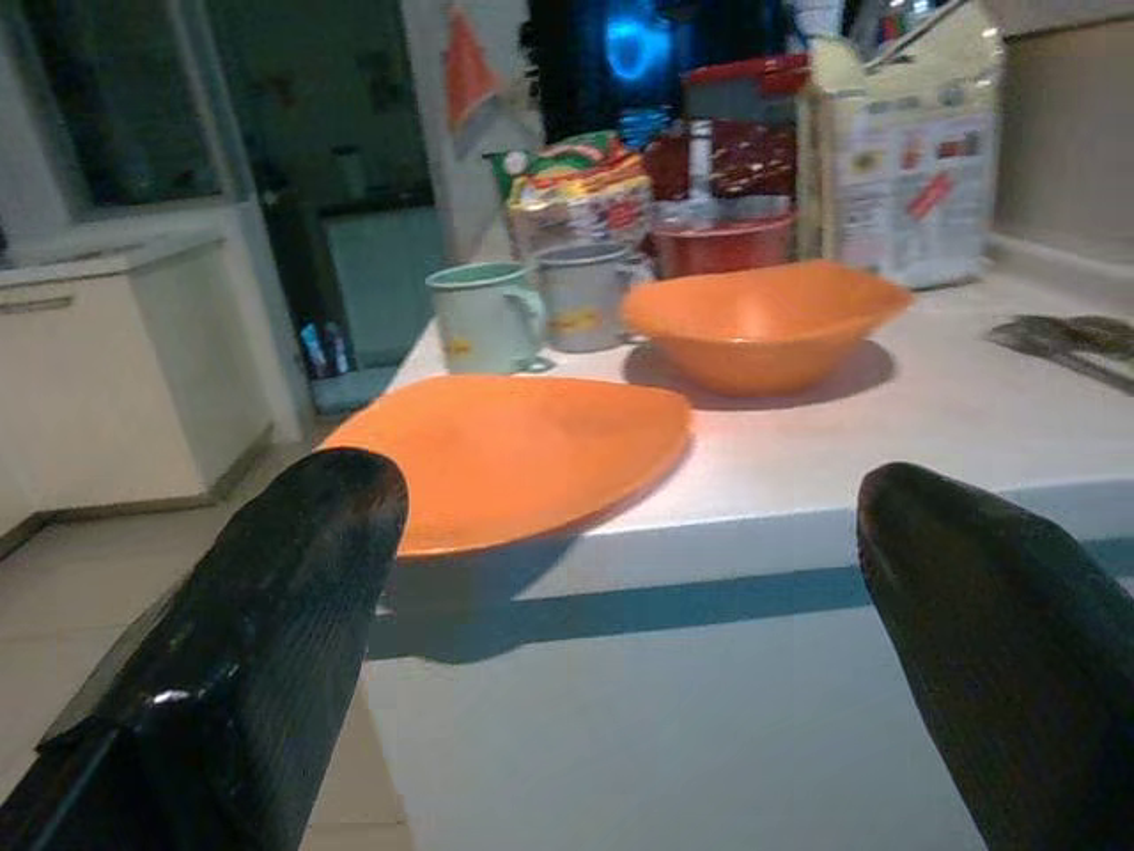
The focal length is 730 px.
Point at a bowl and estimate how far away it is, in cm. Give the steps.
Location: (753, 243)
Endpoints: (658, 252), (790, 239)
Size in the image = √((790 - 658)² + (252 - 239)²) = 133 px
Real size ≈ 11.4 cm
Depth = focal length × real size / size in the image = 730 × 11.4 / 133 = 62.6 cm
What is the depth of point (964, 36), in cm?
60.1
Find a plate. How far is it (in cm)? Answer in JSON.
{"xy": [505, 460], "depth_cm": 42.9}
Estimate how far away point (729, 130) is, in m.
0.692
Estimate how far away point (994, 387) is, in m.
0.449
